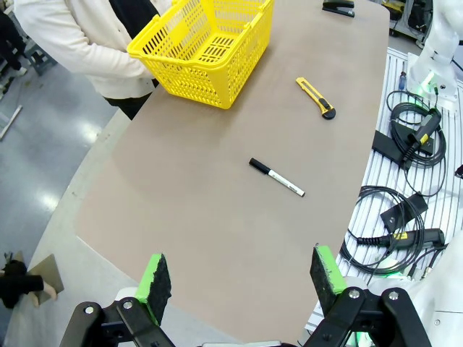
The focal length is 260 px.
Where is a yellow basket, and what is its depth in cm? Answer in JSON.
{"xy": [203, 48], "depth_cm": 73.1}
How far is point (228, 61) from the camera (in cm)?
45.8
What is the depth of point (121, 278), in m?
1.39
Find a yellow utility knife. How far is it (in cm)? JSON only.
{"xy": [328, 112], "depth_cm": 57.9}
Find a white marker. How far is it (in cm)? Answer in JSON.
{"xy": [255, 163], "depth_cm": 55.8}
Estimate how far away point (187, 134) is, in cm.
62.7
